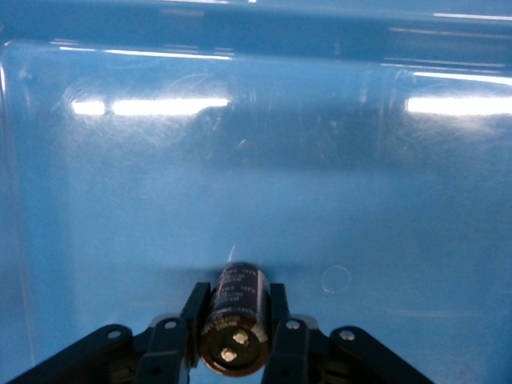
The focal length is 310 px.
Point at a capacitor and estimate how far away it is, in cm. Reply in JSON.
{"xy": [234, 321], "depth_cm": 12.3}
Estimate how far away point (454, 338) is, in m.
0.17
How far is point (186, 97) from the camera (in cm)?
14.6
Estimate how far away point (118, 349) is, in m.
0.10
